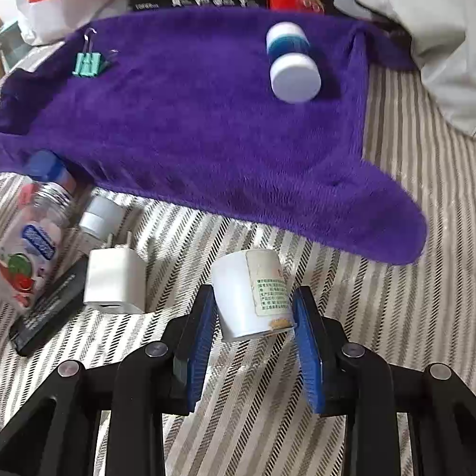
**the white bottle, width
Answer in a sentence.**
From the image, the width of the white bottle is estimated at 0.028m.

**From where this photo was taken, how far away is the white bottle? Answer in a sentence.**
Judging by eye, the white bottle is 0.104m from the camera.

